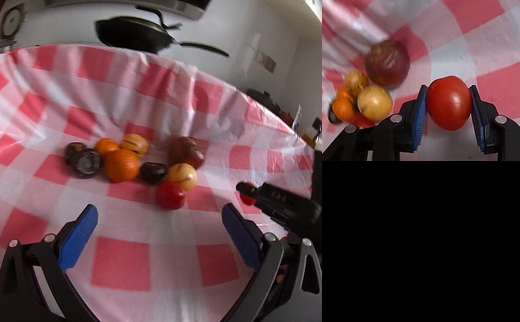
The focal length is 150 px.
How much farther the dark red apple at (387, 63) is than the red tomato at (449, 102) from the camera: 8.8 centimetres.
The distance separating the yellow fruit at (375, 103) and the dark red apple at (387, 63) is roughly 5.2 centimetres.
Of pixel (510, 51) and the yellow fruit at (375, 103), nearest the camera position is pixel (510, 51).
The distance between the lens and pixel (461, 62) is 17.4 centimetres.
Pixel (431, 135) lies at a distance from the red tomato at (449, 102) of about 6.7 centimetres.
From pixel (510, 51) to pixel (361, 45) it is 21.7 centimetres.
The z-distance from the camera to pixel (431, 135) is 15.1 centimetres.
